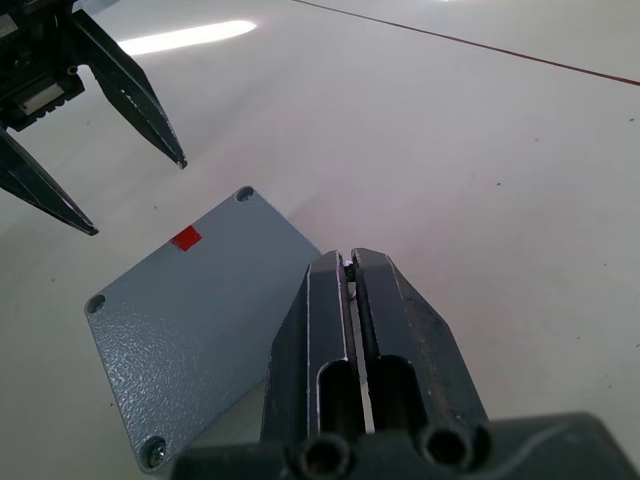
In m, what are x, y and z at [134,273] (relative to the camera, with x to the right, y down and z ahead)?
(-0.064, 0.012, 0.135)

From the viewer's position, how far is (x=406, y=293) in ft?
0.249

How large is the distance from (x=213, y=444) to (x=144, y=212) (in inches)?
6.86

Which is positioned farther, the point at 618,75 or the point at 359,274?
the point at 618,75

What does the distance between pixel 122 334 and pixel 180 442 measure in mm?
42

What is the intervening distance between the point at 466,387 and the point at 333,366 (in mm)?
21

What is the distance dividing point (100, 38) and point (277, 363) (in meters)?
0.167

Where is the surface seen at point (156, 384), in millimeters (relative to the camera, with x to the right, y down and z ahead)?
(-45, 41, 108)

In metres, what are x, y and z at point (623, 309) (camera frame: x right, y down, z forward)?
(0.116, 0.027, 0.146)

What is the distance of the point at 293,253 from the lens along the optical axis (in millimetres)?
127

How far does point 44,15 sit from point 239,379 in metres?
0.171

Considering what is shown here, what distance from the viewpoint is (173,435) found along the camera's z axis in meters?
0.099

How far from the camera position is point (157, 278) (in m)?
0.132

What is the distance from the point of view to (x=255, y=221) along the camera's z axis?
13.9 centimetres

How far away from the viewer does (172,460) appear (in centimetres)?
9.6

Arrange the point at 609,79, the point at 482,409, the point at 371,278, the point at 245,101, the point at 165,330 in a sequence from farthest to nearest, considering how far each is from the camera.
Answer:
1. the point at 245,101
2. the point at 609,79
3. the point at 165,330
4. the point at 371,278
5. the point at 482,409

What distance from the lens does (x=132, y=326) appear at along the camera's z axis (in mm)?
122

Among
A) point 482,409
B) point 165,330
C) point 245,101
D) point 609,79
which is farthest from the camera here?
point 245,101

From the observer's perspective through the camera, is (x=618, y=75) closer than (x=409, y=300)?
No

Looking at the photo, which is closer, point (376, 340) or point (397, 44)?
point (376, 340)

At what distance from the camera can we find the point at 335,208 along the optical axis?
8.13 inches

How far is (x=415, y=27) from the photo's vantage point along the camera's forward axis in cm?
30.8

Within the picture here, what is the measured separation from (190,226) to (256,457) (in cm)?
10.6
